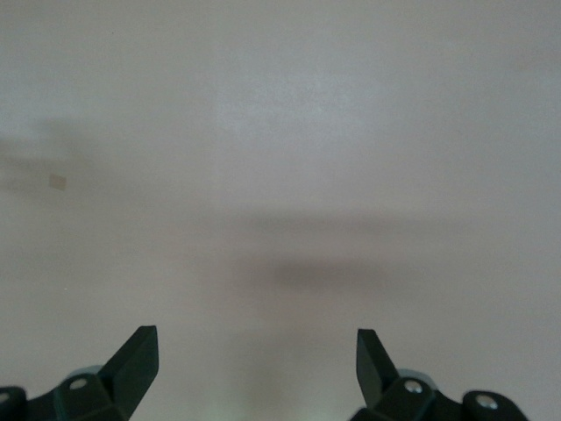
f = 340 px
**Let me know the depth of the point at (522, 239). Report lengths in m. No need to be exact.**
Roughly 0.52 metres.

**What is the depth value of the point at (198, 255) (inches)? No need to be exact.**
Roughly 23 inches.

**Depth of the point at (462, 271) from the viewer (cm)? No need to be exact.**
Roughly 54 centimetres.

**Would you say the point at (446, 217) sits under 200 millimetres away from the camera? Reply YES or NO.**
NO.

